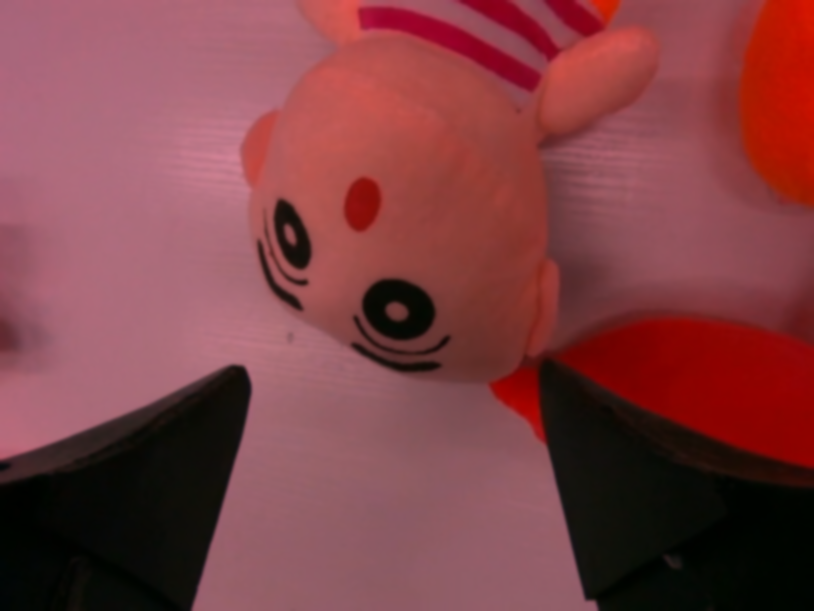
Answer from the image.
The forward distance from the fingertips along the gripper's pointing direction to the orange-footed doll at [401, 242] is 2 centimetres.
